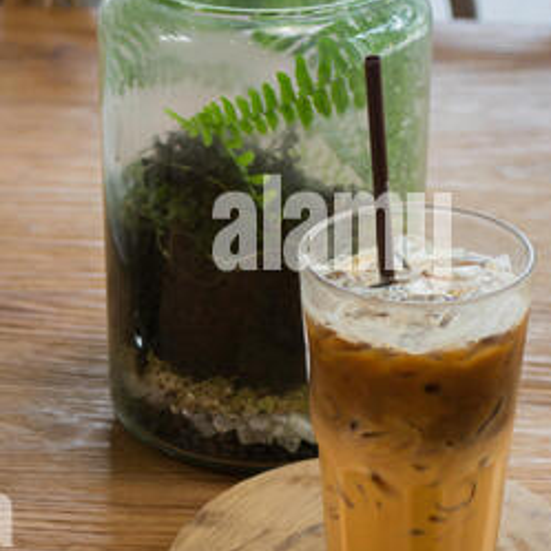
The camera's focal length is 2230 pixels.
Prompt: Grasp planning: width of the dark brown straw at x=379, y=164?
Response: 0.005 m.

